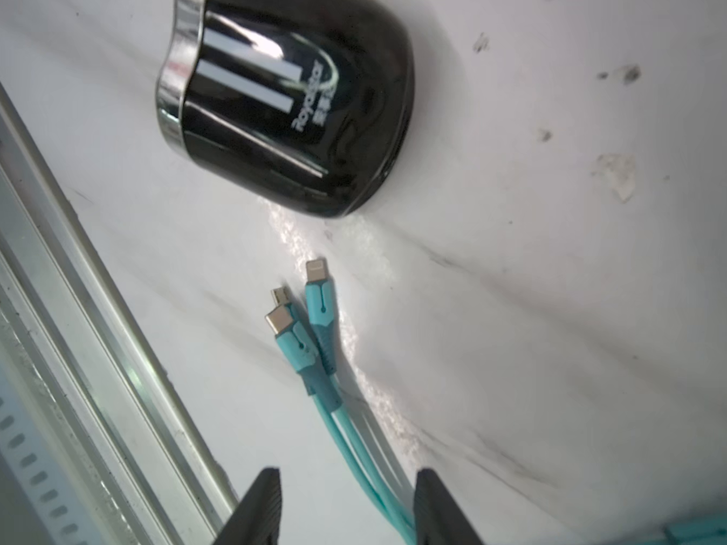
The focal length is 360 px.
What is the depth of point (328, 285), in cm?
12.9
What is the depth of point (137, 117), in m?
0.138
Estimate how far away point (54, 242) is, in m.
0.167
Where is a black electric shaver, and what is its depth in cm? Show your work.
Pixel: (285, 95)
Edge pixels: (163, 67), (409, 114)
Size in the image = √((409 − 163)² + (114 − 67)²) = 250 px
Actual size ≈ 6.6 cm
Depth = focal length × actual size / size in the image = 360 × 6.6 / 250 = 9.5 cm
